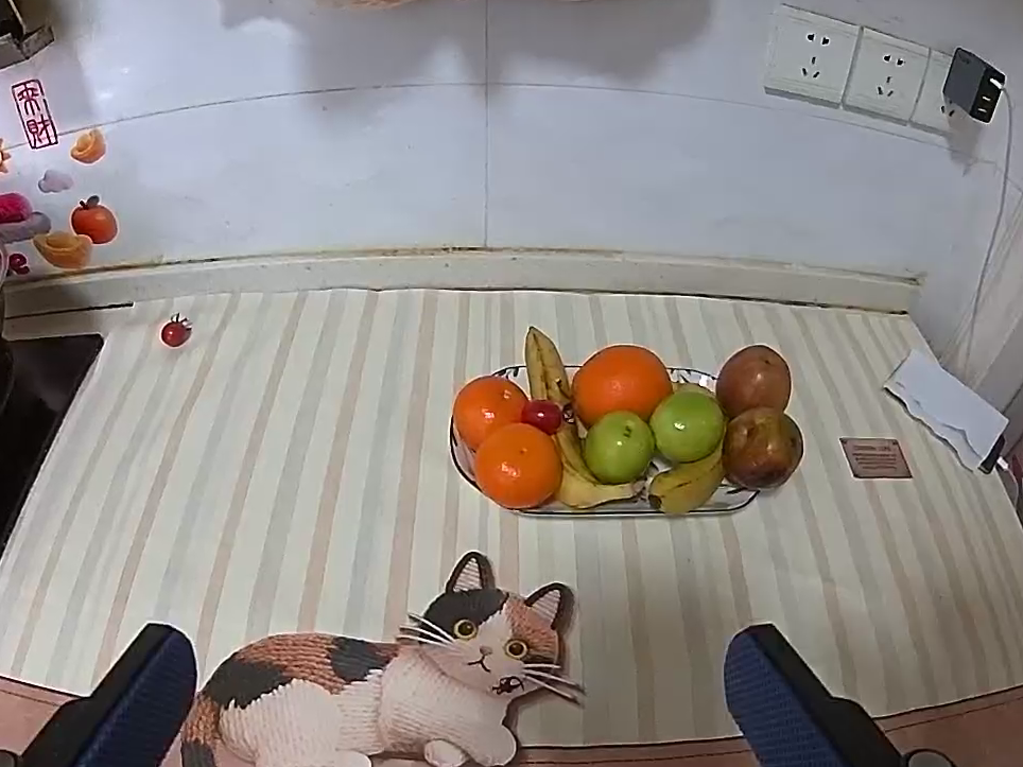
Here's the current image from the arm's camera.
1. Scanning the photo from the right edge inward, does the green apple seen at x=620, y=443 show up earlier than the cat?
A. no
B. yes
B.
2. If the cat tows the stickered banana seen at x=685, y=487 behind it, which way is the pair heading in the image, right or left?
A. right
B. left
B.
